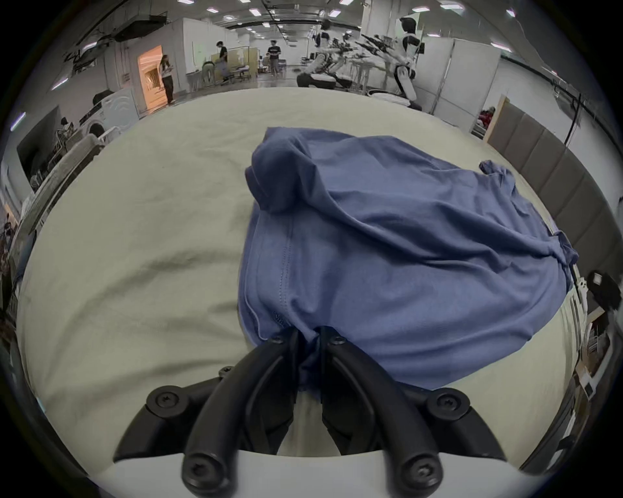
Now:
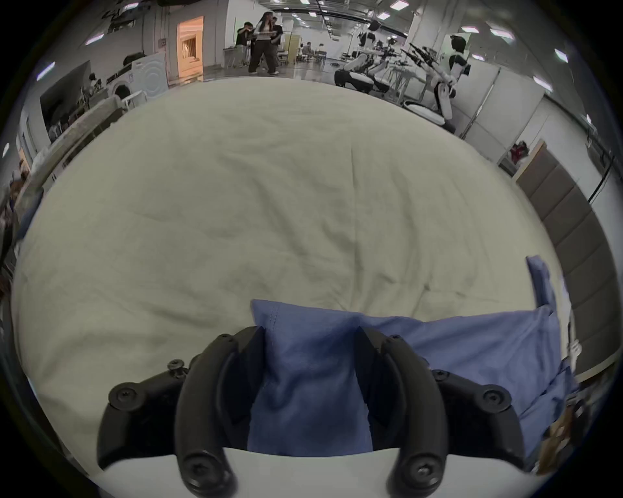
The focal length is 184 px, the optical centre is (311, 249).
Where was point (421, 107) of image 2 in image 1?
[384, 94]
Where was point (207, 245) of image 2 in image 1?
[196, 205]
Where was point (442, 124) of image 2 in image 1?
[407, 105]
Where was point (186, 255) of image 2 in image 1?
[179, 216]
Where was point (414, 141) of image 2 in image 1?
[371, 116]
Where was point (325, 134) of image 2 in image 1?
[287, 122]
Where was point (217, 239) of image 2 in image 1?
[204, 200]
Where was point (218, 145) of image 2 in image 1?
[198, 145]
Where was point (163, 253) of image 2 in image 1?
[160, 220]
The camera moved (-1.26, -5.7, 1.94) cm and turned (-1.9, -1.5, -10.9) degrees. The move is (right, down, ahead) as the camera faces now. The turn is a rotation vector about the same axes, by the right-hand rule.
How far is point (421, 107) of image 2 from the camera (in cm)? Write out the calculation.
Same point in image 1: (384, 94)
Lens distortion: too large to triangulate
Estimated depth ≈ 150.4 cm
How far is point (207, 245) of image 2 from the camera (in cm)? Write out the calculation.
Same point in image 1: (196, 205)
Lens distortion: too large to triangulate
Estimated depth ≈ 11.8 cm
